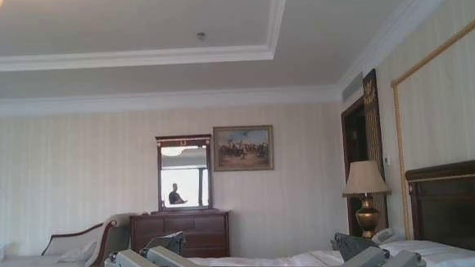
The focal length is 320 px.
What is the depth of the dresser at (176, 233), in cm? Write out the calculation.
Physical span ≈ 113.5 cm
Edges: (131, 233), (228, 233)
Span in pixels = 228 - 131 = 97 px
Distance = focal length * physical span / span in pixels = 320 * 113.5 / 97 = 374.4 cm
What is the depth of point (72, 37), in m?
2.98
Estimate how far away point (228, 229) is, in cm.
373.0
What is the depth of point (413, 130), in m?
2.51
